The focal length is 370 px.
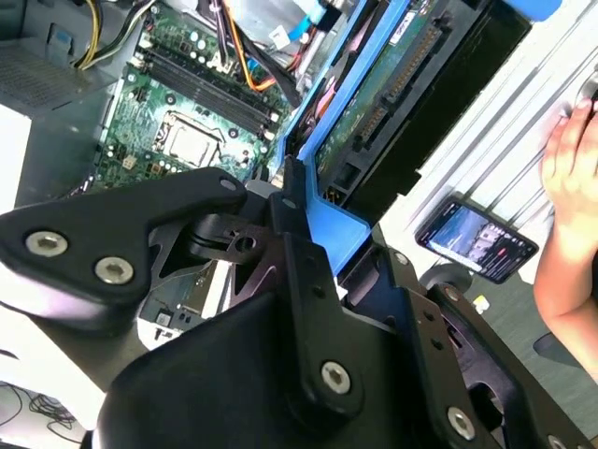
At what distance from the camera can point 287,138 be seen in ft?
0.72

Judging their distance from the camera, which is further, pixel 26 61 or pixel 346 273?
pixel 26 61

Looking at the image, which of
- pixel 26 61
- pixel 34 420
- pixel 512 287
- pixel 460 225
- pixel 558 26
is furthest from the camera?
pixel 34 420

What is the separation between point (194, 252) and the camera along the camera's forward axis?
4.05 inches

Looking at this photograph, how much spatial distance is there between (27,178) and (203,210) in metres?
0.29

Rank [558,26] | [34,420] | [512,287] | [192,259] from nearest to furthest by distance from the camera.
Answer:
[192,259] → [558,26] → [512,287] → [34,420]

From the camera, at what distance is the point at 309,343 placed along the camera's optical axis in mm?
68

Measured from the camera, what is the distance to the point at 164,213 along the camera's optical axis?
86 mm

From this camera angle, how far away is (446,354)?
0.276 feet

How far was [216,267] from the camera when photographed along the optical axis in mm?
485

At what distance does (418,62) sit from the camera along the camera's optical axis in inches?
4.38

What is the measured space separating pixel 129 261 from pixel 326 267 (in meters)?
0.04

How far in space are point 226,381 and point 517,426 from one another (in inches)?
2.67

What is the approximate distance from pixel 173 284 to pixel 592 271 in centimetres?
58.2

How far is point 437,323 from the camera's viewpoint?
94mm

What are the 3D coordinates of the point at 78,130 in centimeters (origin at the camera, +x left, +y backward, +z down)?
(21.5, -36.0, -9.0)

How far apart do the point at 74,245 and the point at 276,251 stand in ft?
0.15

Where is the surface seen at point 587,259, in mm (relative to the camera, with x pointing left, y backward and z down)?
(-391, -494, 50)

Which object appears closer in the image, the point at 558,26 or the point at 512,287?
the point at 558,26

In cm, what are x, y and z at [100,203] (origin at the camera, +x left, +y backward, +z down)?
(4.2, -7.8, -0.4)

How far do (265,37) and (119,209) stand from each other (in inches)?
13.93

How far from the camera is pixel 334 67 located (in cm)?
20.3

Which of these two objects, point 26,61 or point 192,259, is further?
point 26,61
